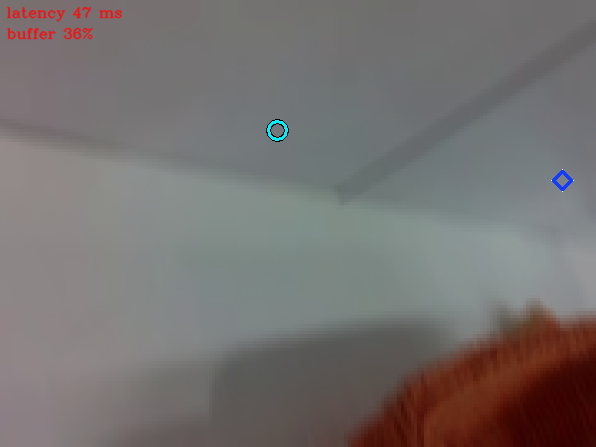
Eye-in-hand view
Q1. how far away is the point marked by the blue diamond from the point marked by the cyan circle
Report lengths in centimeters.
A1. approx 30.5cm

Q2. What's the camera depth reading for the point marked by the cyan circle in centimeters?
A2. I'd say 31.2cm.

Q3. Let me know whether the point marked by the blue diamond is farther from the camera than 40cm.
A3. Yes.

